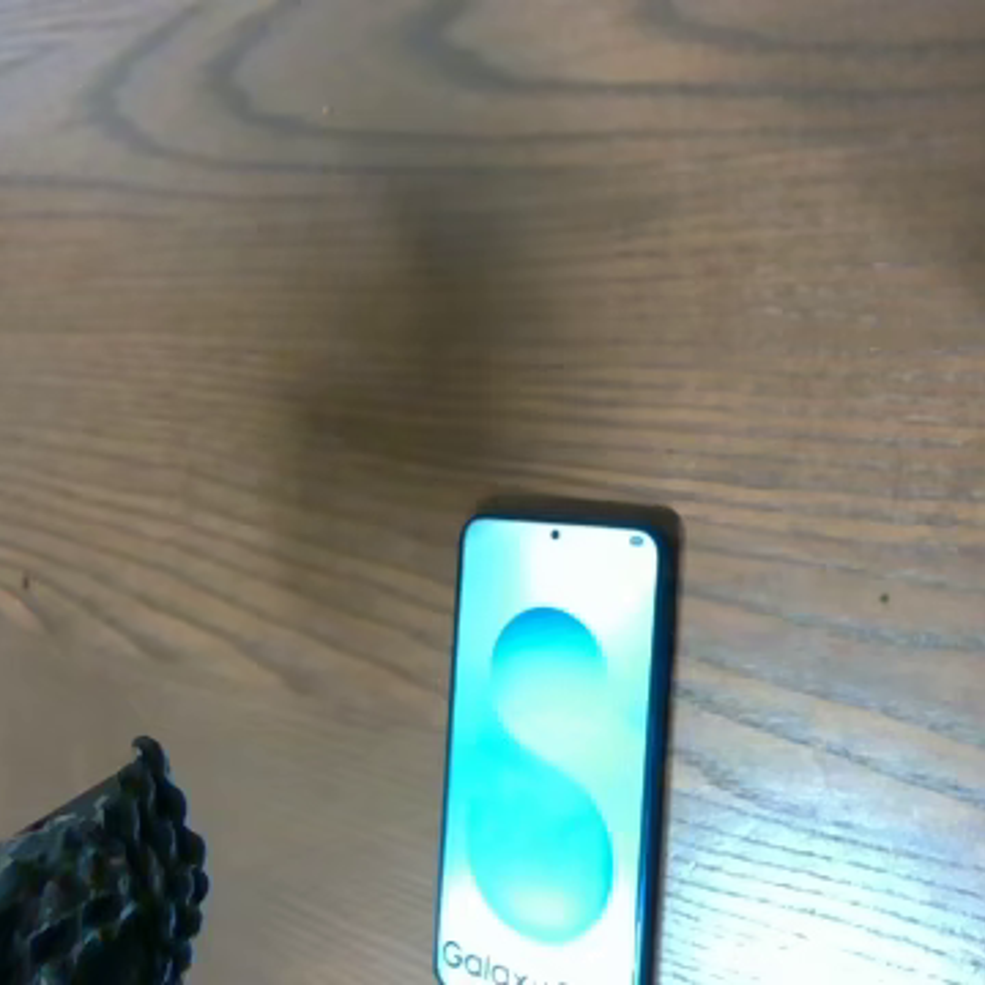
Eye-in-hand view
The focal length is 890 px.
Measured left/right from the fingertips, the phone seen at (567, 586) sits 0.4 inches left.
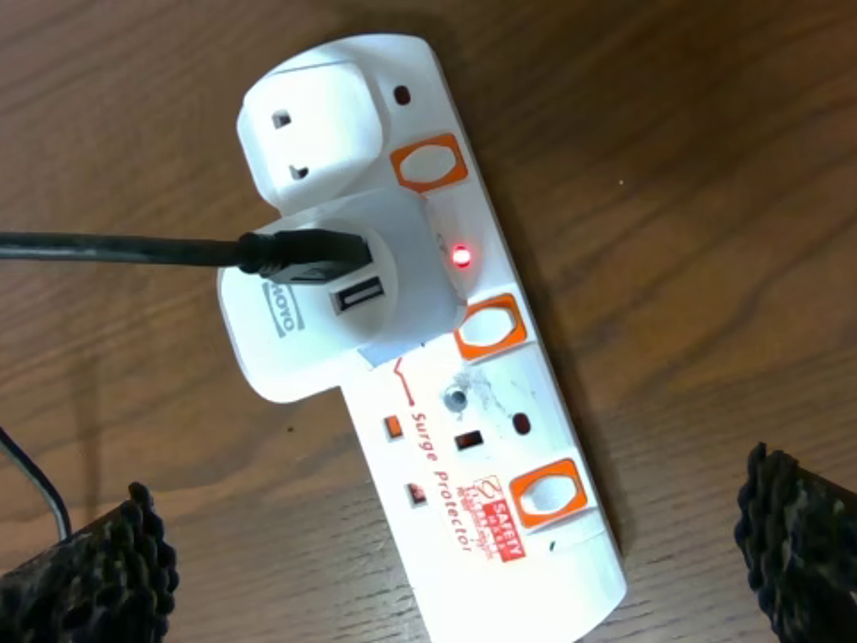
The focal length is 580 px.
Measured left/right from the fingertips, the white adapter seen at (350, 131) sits 1.0 inches left.
